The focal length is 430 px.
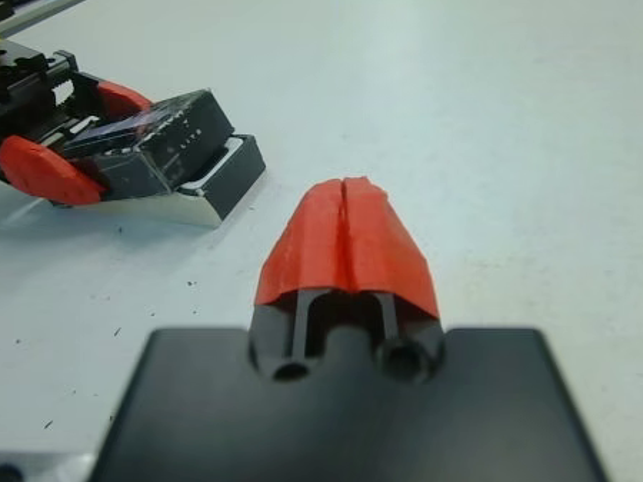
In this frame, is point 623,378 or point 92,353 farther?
point 92,353

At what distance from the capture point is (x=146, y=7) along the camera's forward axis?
57.0 cm

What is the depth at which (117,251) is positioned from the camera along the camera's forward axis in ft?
0.68

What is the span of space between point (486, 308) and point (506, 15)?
248 mm

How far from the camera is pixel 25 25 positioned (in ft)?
2.42

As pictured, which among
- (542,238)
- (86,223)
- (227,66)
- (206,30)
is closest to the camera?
(542,238)

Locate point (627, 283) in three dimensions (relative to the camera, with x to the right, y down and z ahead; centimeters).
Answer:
(9.3, 1.3, 12.5)

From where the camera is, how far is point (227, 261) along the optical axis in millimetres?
181

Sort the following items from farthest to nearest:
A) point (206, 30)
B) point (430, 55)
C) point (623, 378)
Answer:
point (206, 30), point (430, 55), point (623, 378)

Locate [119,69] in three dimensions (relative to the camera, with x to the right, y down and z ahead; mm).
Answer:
(-190, -161, 405)

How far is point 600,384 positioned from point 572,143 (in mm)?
111

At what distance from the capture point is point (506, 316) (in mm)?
128

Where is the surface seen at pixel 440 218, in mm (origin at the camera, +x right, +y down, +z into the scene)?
(47, -9, 166)

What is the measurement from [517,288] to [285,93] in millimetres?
207

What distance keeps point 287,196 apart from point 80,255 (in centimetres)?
10.3

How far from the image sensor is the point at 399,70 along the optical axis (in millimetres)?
265

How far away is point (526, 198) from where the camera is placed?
161mm

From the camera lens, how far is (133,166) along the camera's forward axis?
0.19 meters

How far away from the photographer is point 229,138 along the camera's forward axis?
0.709ft

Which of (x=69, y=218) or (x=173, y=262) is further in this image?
(x=69, y=218)

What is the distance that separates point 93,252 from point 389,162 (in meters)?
0.15

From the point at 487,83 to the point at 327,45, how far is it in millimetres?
145
